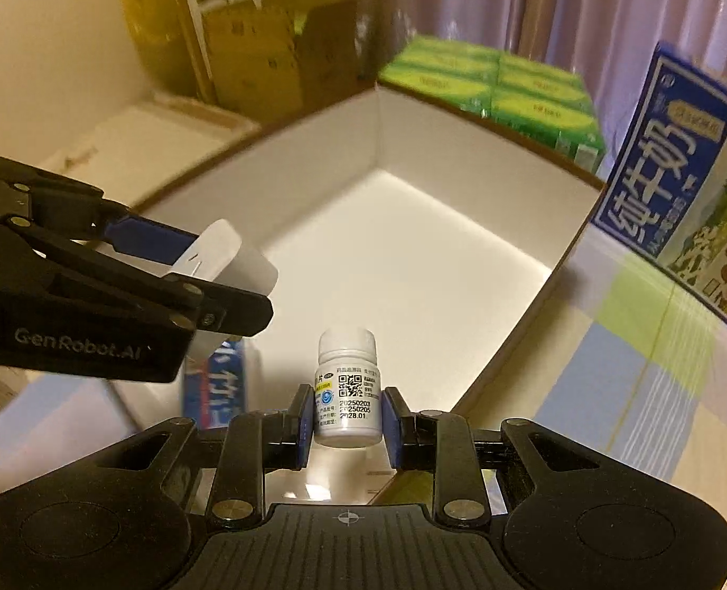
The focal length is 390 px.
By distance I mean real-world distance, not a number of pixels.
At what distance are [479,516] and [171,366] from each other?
8.1 cm

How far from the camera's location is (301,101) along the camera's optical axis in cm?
97.0

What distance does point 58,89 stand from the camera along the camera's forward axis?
946 mm

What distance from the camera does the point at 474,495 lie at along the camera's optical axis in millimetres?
61

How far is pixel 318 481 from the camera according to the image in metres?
0.227

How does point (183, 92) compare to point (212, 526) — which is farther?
point (183, 92)

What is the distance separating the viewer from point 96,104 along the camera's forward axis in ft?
3.665

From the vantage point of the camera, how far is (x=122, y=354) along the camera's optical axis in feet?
0.269

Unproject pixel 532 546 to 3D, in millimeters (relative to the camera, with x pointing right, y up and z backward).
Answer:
(25, -37, -46)

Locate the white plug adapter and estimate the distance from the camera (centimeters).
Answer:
(224, 258), 15.0 centimeters

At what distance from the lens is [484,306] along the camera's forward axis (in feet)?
1.094

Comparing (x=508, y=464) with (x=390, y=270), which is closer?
(x=508, y=464)

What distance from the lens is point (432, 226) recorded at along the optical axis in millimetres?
391

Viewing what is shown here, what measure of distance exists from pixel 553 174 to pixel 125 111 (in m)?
1.534

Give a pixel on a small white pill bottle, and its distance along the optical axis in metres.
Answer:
[347, 390], 0.132 metres

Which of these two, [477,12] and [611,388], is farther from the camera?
[477,12]

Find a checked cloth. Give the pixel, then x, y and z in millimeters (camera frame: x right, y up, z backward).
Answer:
(628, 359), at (245, -58, -301)

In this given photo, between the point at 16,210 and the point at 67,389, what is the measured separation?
0.269 metres

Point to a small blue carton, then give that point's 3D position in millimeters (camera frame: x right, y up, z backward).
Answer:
(216, 385), at (-101, -62, -254)

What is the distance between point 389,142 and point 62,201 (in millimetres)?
343

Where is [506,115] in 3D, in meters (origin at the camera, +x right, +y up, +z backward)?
(0.149, 0.184, -0.358)
